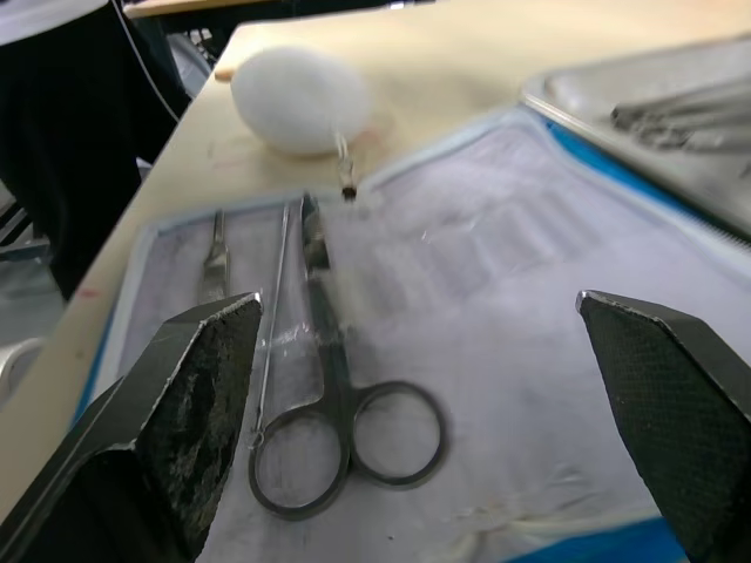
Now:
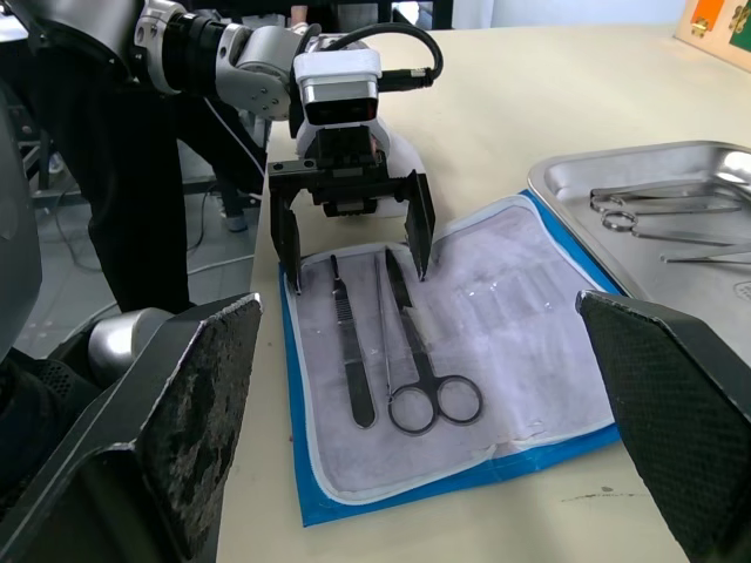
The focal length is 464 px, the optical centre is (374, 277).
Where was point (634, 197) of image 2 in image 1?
[677, 111]
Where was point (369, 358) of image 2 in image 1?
hidden
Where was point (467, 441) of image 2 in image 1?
[410, 528]
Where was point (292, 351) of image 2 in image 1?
[112, 359]
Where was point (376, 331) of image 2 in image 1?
hidden
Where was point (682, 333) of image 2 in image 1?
on the gripper
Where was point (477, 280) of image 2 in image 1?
[444, 223]
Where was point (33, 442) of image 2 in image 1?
out of view
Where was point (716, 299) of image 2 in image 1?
out of view
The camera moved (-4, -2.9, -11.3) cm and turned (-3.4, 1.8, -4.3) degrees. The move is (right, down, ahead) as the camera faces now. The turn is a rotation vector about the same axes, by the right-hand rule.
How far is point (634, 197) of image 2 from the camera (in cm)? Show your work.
Same point in image 1: (677, 111)
Lens distortion: small
Corrected for the turn = (677, 111) rotated by (3.4, -1.8, 4.3) degrees = (675, 106)
Shift in y = 106 - 197 = -91 px
Pixels from centre = 106 - 277 = -171 px
Depth = (focal length * move down - pixels from centre * move ahead) / shift = (464 * (-2.9) - (-171) * (-11.3)) / (-91) = (-1345.6 - 1932.3) / (-91) = -3277.9 / (-91) = 36.0 cm
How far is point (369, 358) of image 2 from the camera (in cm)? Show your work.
Same point in image 1: hidden, so can't triangulate
Estimated depth: about 23.9 cm
